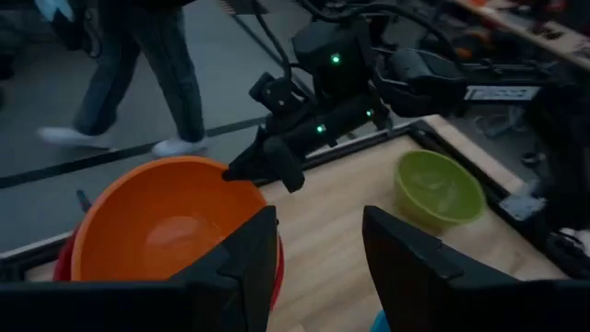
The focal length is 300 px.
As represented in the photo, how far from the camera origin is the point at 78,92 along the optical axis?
1944mm

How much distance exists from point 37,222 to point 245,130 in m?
1.183

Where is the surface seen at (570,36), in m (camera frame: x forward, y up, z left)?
(2.345, 1.050, -2.164)

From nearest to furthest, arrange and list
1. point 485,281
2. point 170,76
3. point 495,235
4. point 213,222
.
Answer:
point 485,281, point 213,222, point 495,235, point 170,76

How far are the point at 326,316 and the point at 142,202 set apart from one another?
31.7 centimetres

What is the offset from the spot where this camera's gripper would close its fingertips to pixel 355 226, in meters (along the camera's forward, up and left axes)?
(0.479, -0.094, -0.105)

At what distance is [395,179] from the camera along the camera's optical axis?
595 mm

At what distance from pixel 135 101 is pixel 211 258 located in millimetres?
2281

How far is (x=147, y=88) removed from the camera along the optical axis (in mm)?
2136

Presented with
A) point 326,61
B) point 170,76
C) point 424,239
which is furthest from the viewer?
point 170,76

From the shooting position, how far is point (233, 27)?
3.017 m

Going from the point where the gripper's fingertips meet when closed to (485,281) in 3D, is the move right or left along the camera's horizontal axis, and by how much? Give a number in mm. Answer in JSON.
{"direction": "right", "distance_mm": 26}

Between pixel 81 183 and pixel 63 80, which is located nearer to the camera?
pixel 81 183

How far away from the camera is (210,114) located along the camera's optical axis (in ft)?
6.719

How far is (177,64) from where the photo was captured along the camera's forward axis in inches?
53.20

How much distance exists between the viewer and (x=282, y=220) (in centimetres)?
56.2

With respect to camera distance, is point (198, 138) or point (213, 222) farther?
point (198, 138)

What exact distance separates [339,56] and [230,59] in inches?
99.34

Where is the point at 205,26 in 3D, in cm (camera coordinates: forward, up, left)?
(292.1, 140.5, 90.5)

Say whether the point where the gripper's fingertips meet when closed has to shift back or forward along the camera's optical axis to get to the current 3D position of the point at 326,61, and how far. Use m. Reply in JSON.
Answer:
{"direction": "forward", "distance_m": 0.190}

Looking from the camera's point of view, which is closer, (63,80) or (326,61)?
(326,61)

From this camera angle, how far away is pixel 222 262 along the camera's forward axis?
65 millimetres

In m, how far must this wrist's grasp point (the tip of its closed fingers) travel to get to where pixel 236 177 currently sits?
0.285

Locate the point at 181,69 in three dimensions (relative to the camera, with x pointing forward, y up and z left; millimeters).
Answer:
(1377, 460, 537)

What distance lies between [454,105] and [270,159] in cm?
22.1

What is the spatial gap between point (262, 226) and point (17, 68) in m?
2.734

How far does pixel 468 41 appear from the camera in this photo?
251.6 centimetres
